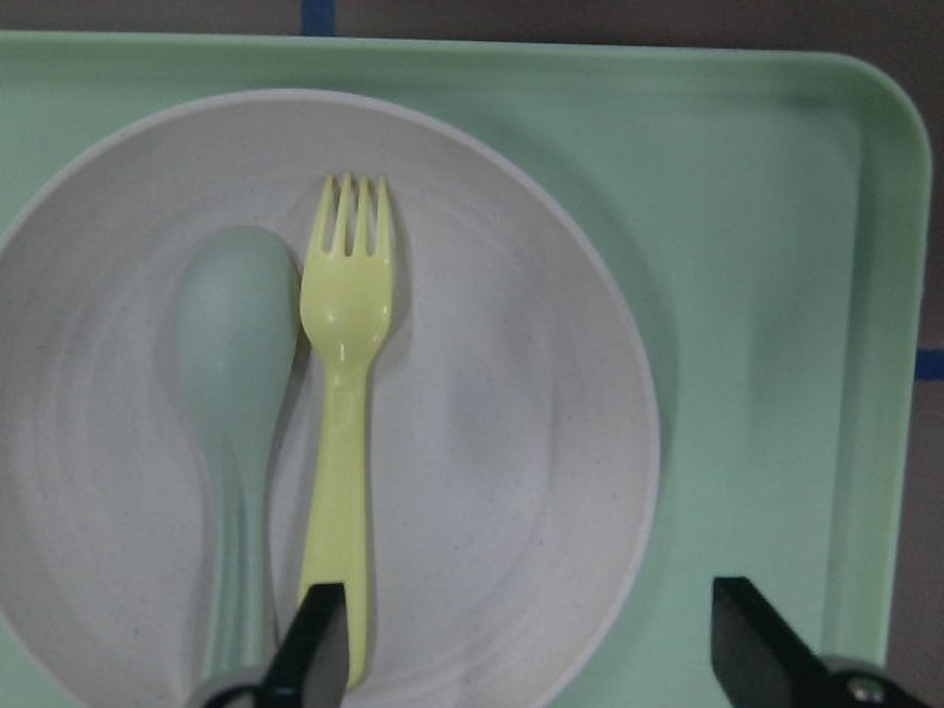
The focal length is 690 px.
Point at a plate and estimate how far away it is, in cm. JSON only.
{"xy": [516, 421], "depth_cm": 21.4}
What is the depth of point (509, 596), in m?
0.221
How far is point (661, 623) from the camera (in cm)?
22.4
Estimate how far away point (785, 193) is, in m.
0.210
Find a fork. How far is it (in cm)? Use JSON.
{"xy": [345, 303], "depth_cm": 20.0}
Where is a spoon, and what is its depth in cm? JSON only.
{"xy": [238, 309], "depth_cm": 19.7}
